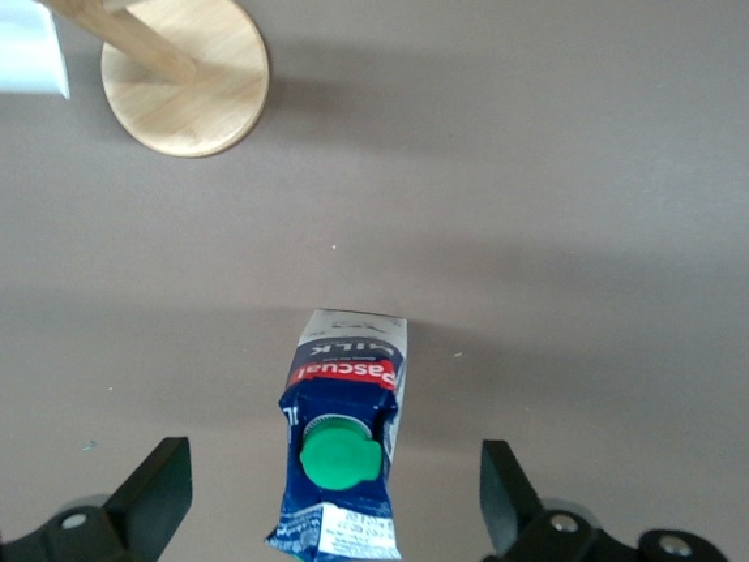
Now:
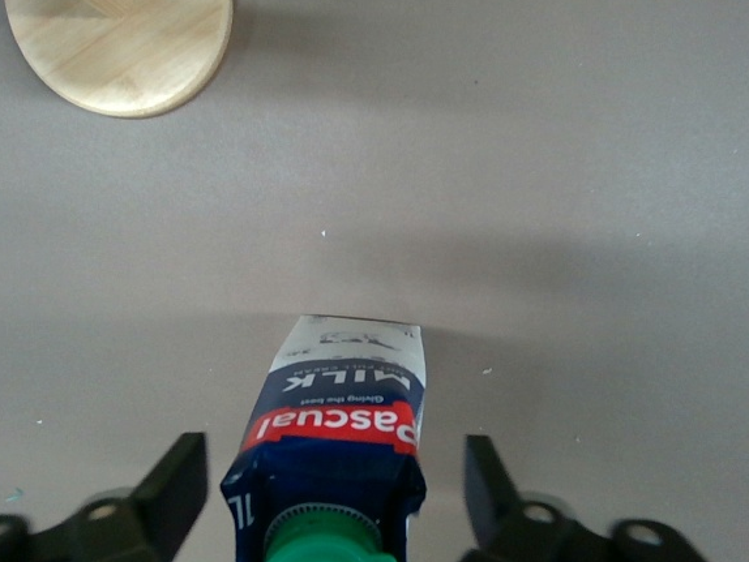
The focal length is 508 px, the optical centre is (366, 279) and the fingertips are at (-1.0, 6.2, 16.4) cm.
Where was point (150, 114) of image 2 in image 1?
[205, 155]
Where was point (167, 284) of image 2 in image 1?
[213, 284]
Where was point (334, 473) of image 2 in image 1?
[344, 397]
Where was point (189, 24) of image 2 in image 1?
[238, 90]
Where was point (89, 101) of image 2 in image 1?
[160, 145]
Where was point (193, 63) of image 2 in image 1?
[240, 118]
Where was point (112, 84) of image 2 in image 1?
[178, 133]
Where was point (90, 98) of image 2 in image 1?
[161, 143]
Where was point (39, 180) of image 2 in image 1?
[119, 203]
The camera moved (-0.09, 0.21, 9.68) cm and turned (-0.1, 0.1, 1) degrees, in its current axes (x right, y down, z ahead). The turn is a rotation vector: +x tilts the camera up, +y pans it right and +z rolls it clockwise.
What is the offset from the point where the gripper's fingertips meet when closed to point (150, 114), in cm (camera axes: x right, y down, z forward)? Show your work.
In image 1: (205, 155)
Lens distortion: small
Corrected for the turn = (205, 155) rotated by (0.1, -0.1, -1) degrees = (202, 157)
Parallax in x = 202 - 150 = 52 px
Pixels from centre = 202 - 366 = -164 px
Depth = (focal length * move right - pixels from centre * move ahead) / parallax = (508 * (-0.09) - (-164) * 9.68) / 52 = (-45.72 - (-1587.52)) / 52 = 1541.8 / 52 = 29.6 cm
Right of the camera = (x - centre x) * depth / focal length = (150 - 366) * 29.6 / 508 = -12.6 cm
Down from the camera = (y - centre y) * depth / focal length = (114 - 279) * 29.6 / 508 = -9.6 cm
Offset = (right, down, depth) - fingertips = (-12.6, -9.6, 29.6) - (-1.0, 6.2, 16.4) = (-11.6, -15.8, 13.2) cm
Between the fingers? no
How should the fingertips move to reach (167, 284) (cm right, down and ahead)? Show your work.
In image 1: (213, 284)
Lens distortion: small
Corrected for the turn = (213, 284) rotated by (0.1, -0.1, -1) degrees = (212, 286)
Parallax in x = 212 - 167 = 45 px
Pixels from centre = 212 - 366 = -154 px
Depth = (focal length * move right - pixels from centre * move ahead) / parallax = (508 * (-0.09) - (-154) * 9.68) / 45 = (-45.72 - (-1490.72)) / 45 = 1445 / 45 = 32.1 cm
Right of the camera = (x - centre x) * depth / focal length = (167 - 366) * 32.1 / 508 = -12.6 cm
Down from the camera = (y - centre y) * depth / focal length = (284 - 279) * 32.1 / 508 = 0.3 cm
Offset = (right, down, depth) - fingertips = (-12.6, 0.3, 32.1) - (-1.0, 6.2, 16.4) = (-11.6, -5.9, 15.7) cm
Between the fingers? no
